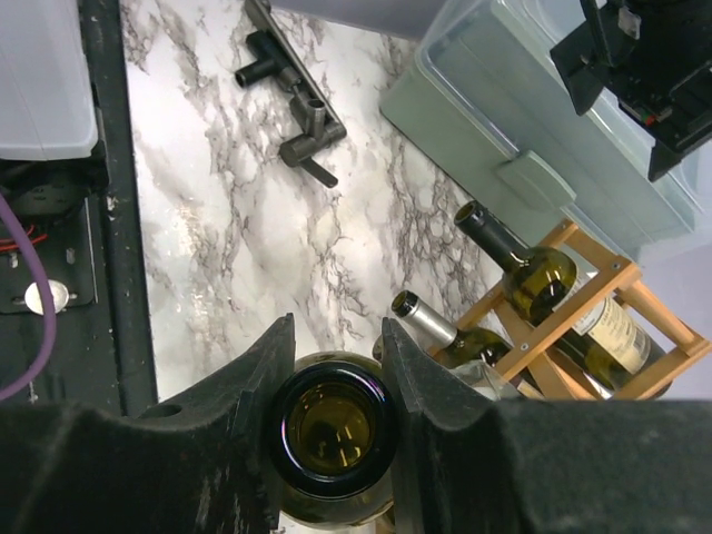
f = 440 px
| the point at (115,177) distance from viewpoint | 41.2 cm |
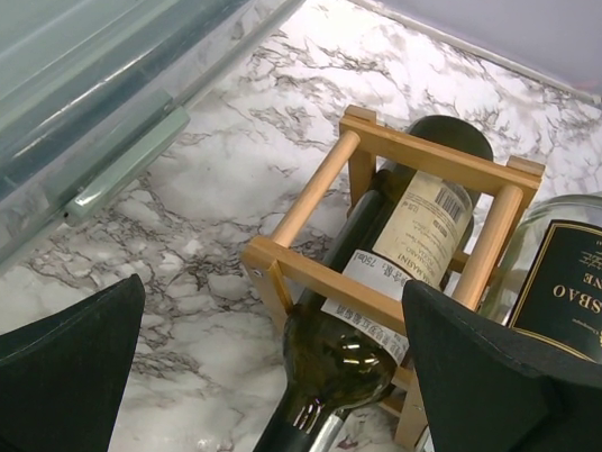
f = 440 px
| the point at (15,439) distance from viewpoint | 8.0 cm |
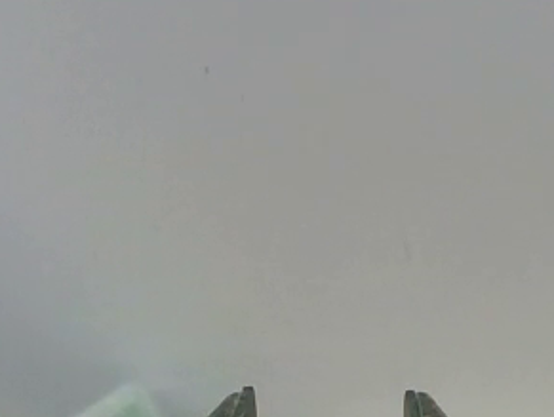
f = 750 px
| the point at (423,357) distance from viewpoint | 61.6 cm |
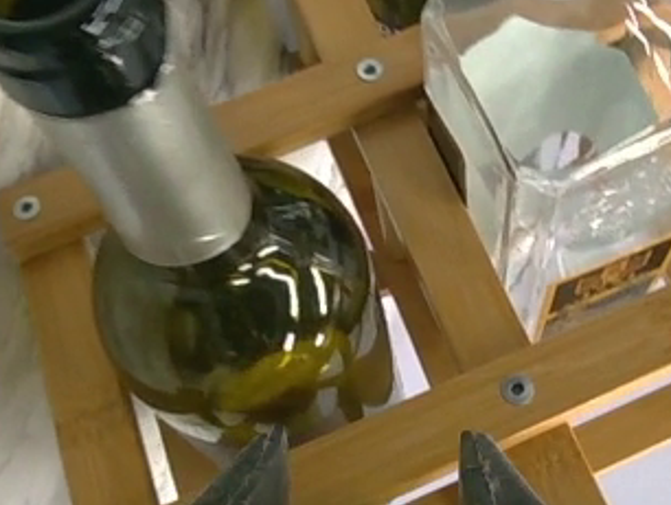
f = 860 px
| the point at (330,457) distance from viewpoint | 20.1 cm |
